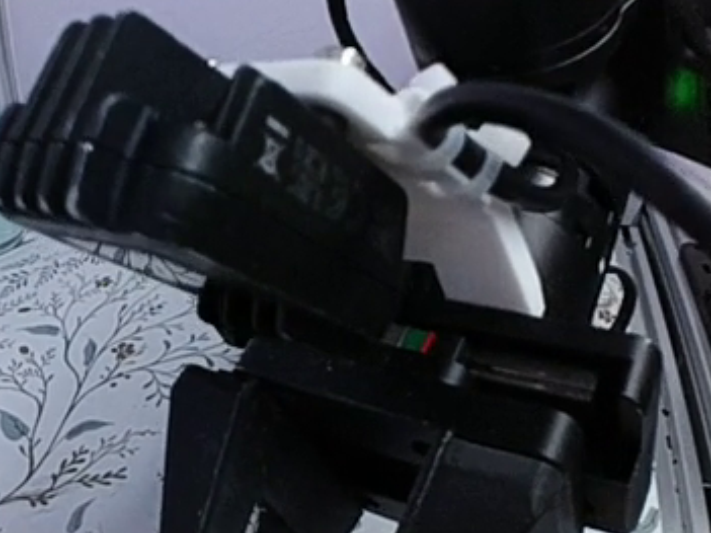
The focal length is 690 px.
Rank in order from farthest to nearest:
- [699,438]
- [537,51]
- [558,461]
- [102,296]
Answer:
[102,296] → [699,438] → [537,51] → [558,461]

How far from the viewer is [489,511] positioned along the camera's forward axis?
0.10 metres

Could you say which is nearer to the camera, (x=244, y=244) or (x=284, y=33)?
(x=244, y=244)

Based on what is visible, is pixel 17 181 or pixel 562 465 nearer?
pixel 17 181

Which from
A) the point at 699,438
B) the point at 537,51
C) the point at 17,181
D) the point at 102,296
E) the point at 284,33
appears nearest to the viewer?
the point at 17,181

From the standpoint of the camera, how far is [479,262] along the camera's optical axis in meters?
0.13

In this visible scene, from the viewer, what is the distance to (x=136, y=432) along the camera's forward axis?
1.160ft

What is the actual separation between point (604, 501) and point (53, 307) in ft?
1.38

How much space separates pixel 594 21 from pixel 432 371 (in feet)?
0.28

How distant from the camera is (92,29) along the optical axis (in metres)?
0.07

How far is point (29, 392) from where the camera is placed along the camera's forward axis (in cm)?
37.4

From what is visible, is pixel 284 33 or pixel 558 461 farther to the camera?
pixel 284 33

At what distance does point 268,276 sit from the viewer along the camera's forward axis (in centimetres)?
8.5

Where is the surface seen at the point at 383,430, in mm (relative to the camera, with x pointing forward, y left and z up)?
(127, -6, -31)

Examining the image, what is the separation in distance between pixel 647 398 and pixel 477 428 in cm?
3.0

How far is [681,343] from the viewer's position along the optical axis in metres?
0.46

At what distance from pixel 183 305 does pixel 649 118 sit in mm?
350

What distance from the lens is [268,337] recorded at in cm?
14.9

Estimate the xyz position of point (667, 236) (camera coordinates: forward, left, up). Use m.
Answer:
(0.575, -0.279, 0.026)

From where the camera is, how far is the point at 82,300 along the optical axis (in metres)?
0.47

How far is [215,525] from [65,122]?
0.296 ft

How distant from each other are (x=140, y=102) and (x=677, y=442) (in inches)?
15.67

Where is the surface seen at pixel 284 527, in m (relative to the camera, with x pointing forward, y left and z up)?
(0.149, 0.015, -0.060)
